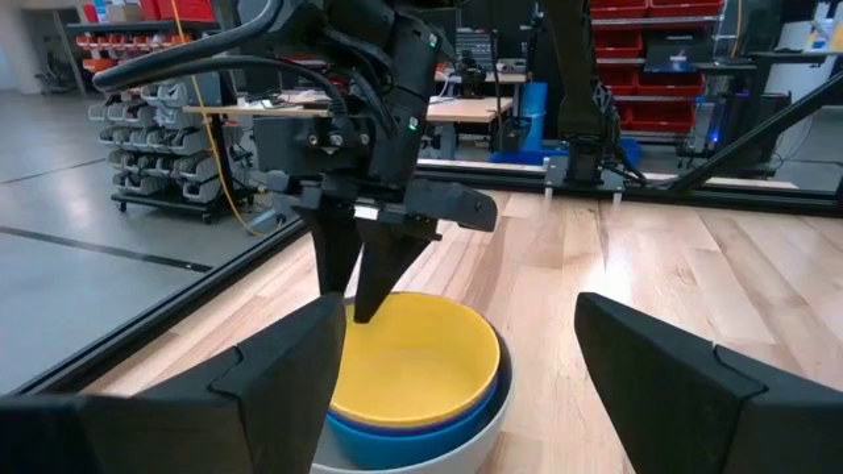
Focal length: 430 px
Would the fingertips overshoot the level of the grey bowl located at column 478, row 447 were the gripper moved 10 centimetres forward along its axis?
yes
Horizontally, is the blue bowl located at column 376, row 452 to the left or right of the gripper in the frame?
left
Gripper needs to line up with the yellow plastic bowl located at column 423, row 354. Right or left?
left
Moving the yellow plastic bowl located at column 423, row 354 toward the grey bowl located at column 478, row 447: up or down, as seen in the picture?
down
Hey, how would you shift the blue bowl located at column 376, row 452 so it ends up where the grey bowl located at column 478, row 447 is? Use the camera's left/right, up/down and forward/back. Answer in cm.
right: 5.3, up: 0.5, back: 0.5
Advancing 10 centimetres: do the gripper fingertips pass the yellow plastic bowl located at column 423, row 354?
no
